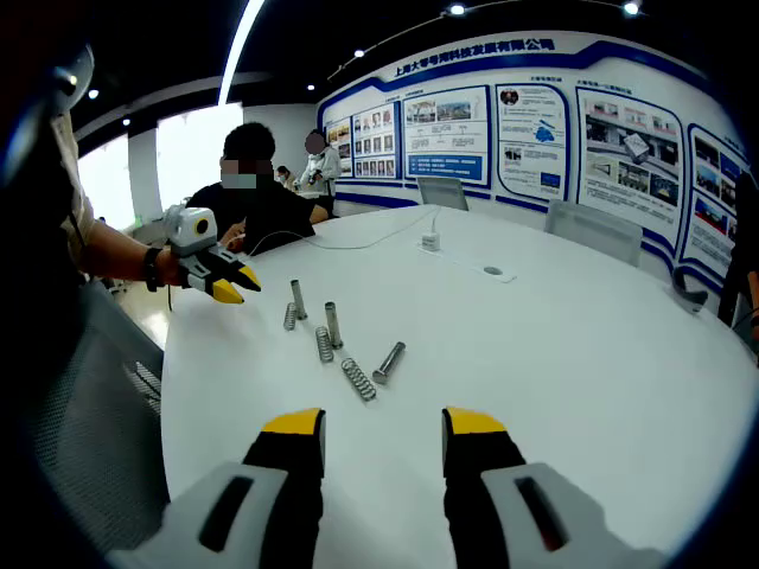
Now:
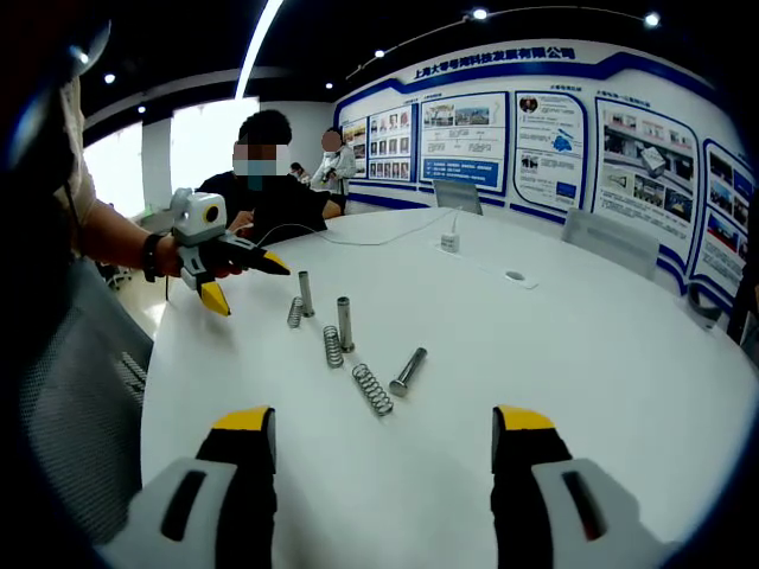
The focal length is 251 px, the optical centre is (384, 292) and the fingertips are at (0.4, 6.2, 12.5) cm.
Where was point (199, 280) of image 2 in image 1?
[208, 281]
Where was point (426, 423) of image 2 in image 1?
[405, 408]
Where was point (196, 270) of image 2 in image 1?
[202, 274]
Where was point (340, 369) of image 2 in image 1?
[331, 363]
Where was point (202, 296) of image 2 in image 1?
[213, 294]
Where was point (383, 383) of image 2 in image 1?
[367, 373]
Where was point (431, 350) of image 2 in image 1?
[409, 343]
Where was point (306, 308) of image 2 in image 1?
[300, 312]
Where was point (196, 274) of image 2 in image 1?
[203, 277]
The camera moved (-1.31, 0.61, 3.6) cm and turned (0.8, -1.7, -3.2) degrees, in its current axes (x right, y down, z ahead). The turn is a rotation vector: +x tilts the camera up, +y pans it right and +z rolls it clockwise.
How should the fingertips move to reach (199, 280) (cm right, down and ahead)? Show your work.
Same point in image 1: (208, 281)
Lens distortion: too large to triangulate
Depth by eye ≈ 23.0 cm
Right of the camera ≈ -21.1 cm
Down from the camera ≈ -1.4 cm
From the fingertips = (right, down, depth) - fingertips = (-21.1, -1.4, 23.0) - (0.4, 6.2, 12.5) = (-21.5, -7.6, 10.5) cm
Between the fingers? no
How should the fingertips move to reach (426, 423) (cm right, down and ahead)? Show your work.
Same point in image 1: (405, 408)
Lens distortion: too large to triangulate
Depth by eye ≈ 17.3 cm
Right of the camera ≈ 3.2 cm
Down from the camera ≈ 10.2 cm
From the fingertips = (right, down, depth) - fingertips = (3.2, 10.2, 17.3) - (0.4, 6.2, 12.5) = (2.8, 4.0, 4.8) cm
Between the fingers? no
